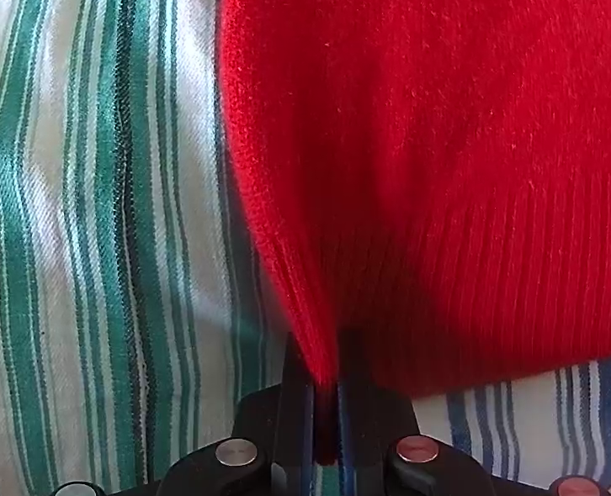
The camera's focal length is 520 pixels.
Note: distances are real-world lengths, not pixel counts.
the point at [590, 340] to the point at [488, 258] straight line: 3.4 centimeters
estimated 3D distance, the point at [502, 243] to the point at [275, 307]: 5.0 centimeters
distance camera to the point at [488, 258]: 10.6 centimeters
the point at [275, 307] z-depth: 10.8 centimeters
